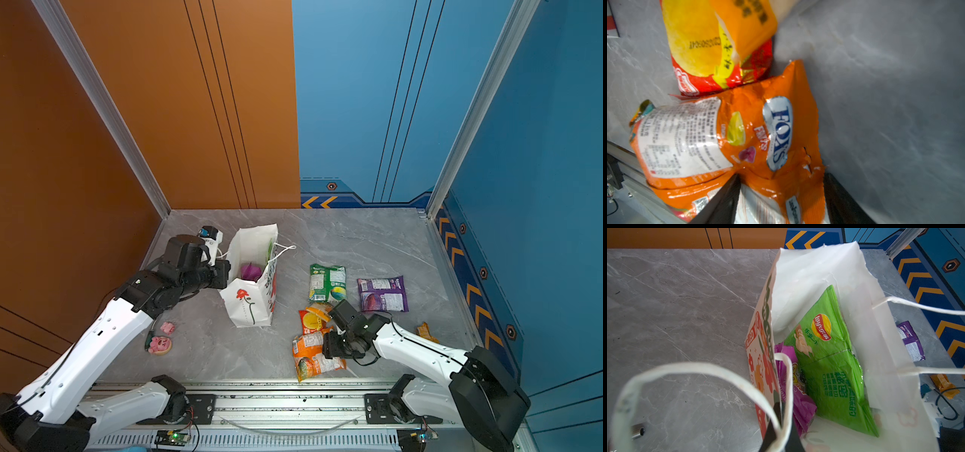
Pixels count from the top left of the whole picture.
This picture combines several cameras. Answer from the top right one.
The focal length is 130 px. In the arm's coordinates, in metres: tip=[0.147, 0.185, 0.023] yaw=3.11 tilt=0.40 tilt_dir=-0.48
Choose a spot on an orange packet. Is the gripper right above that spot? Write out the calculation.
Orange packet: pixel (754, 131)
Going straight down, the gripper lands at: (780, 180)
Gap right in the image: about -0.005 m
Gap up in the image: about 0.047 m
Image right, in the arm's axes = (cos(yaw), sin(yaw)) = (cos(3.11), sin(3.11)) = (-1.000, 0.032)
Image up, in the arm's axes = (-sin(yaw), cos(yaw)) = (-0.032, -1.000)
Move = gap right * image right + gap up * image up = -0.005 * (-1.000, 0.032) + 0.047 * (-0.032, -1.000) = (0.003, -0.047) m
Target = tip + move = (0.147, 0.185) + (0.003, -0.047) = (0.150, 0.138) m
Distance to move = sqrt(0.003^2 + (-0.047)^2) = 0.047 m
Lined up (within 0.02 m)? 0.047 >= 0.02, so no
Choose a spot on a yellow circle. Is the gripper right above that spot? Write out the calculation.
Yellow circle: pixel (715, 48)
Going straight down, the gripper lands at: (780, 180)
Gap right in the image: about -0.038 m
Gap up in the image: about 0.086 m
Image right, in the arm's axes = (cos(yaw), sin(yaw)) = (cos(3.11), sin(3.11)) = (-1.000, 0.032)
Image up, in the arm's axes = (-sin(yaw), cos(yaw)) = (-0.032, -1.000)
Move = gap right * image right + gap up * image up = -0.038 * (-1.000, 0.032) + 0.086 * (-0.032, -1.000) = (0.035, -0.087) m
Target = tip + move = (0.147, 0.185) + (0.035, -0.087) = (0.182, 0.098) m
Distance to move = sqrt(0.035^2 + (-0.087)^2) = 0.094 m
Lined up (within 0.02 m)? 0.094 >= 0.02, so no
